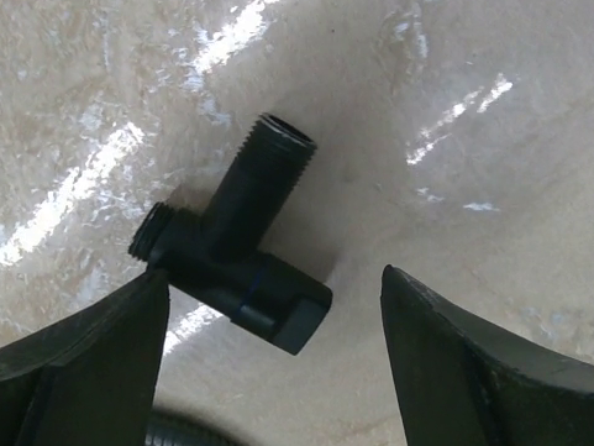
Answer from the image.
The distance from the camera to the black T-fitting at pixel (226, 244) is 149 mm.
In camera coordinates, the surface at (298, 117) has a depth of 152 mm.
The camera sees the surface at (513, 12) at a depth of 141 mm.
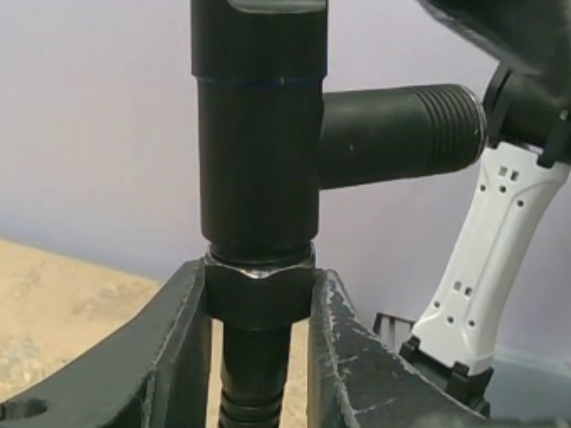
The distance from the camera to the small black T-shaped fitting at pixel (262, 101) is 119 mm.
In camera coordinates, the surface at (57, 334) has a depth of 754 mm.
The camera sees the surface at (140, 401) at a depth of 76 mm.
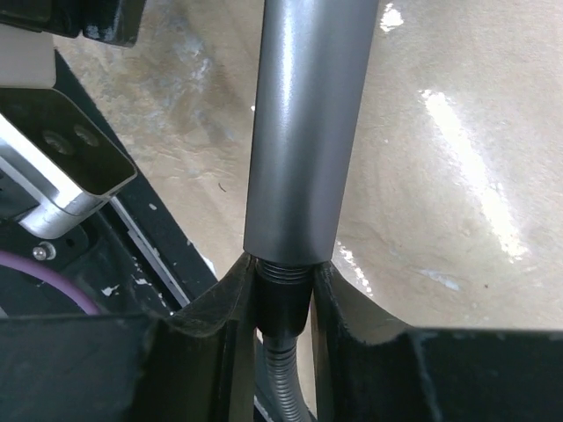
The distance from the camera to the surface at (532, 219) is 170 mm.
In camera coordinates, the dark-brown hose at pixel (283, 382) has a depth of 122 mm.
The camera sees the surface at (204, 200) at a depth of 207 mm.
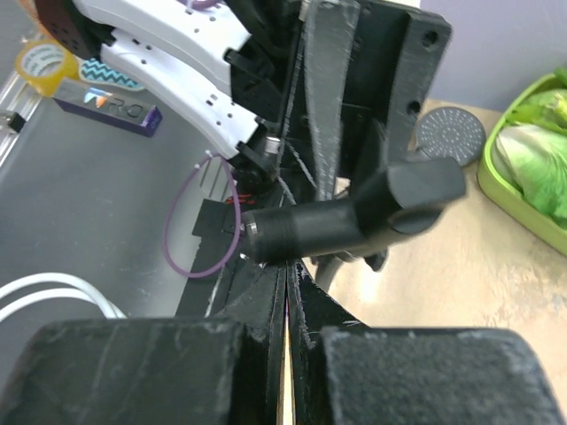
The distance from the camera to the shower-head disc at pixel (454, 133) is 608 mm.
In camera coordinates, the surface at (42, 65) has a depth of 652 mm.
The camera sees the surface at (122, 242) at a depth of 566 mm.
